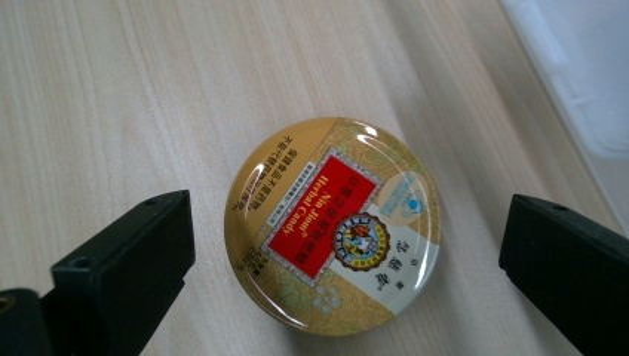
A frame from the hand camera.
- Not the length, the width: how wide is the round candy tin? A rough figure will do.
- The estimated width of the round candy tin is 0.07 m.
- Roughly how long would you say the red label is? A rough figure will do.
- The longest side of the red label is approximately 0.04 m.
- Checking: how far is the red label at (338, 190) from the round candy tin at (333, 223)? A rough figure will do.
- The straight-line distance between the red label at (338, 190) and the round candy tin at (333, 223) is 0.01 m.
